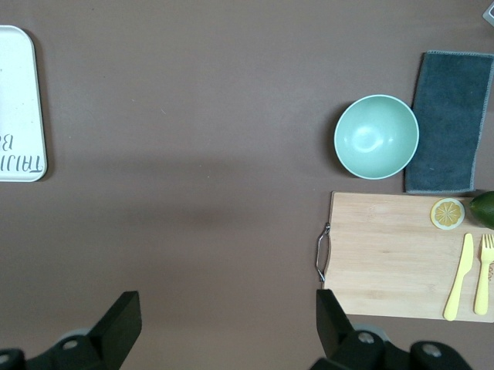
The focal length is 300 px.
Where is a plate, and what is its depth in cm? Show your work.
Pixel: (23, 153)
Opposite edges: (23, 31), (23, 181)
Size in the image = 181 - 31 = 150 px
Actual size ≈ 26.0 cm
Depth = focal length · actual size / size in the image = 300 · 26.0 / 150 = 52.0 cm
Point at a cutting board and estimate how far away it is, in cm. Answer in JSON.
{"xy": [391, 266], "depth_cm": 54.7}
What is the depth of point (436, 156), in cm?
52.1
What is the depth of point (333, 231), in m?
0.540
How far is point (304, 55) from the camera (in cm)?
50.0
